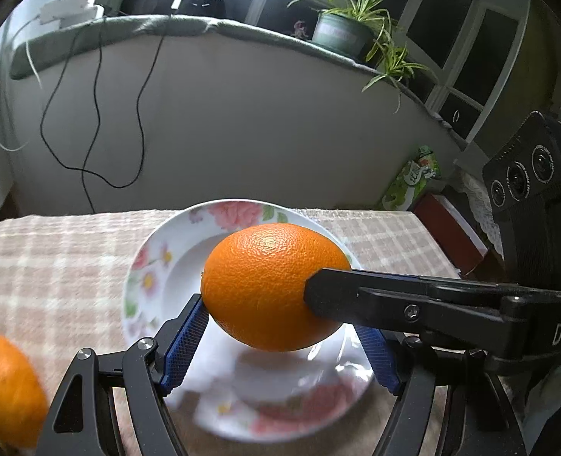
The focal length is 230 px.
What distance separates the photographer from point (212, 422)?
7.9 cm

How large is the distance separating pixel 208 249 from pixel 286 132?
40.6 cm

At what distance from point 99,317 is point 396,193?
2.905 ft

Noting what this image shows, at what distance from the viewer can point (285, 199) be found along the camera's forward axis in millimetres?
667

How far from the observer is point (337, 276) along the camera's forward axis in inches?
3.05

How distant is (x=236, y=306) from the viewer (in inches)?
3.44

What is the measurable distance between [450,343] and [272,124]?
0.498 metres

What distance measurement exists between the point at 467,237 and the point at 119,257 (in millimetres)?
868

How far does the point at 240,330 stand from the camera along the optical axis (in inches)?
3.51

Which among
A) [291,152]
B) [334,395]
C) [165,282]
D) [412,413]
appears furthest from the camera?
[291,152]

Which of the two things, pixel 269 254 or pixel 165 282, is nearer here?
pixel 269 254

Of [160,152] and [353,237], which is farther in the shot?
[160,152]

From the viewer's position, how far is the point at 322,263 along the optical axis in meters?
0.095

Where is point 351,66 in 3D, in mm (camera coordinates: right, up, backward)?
(157, 362, -411)

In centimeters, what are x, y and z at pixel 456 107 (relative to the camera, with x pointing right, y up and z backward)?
(153.6, 107.0, -139.0)

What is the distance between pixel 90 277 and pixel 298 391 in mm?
170

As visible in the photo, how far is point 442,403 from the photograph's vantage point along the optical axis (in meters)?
0.134

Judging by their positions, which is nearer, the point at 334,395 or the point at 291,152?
the point at 334,395

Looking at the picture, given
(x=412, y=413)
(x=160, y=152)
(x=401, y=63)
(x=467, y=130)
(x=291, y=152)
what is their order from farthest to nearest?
(x=467, y=130) > (x=291, y=152) > (x=160, y=152) > (x=401, y=63) > (x=412, y=413)

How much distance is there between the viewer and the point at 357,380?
117 millimetres

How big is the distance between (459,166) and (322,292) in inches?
48.04

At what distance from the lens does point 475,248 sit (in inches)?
22.20

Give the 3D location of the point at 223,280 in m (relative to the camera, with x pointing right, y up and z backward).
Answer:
(-0.023, -0.021, -0.091)
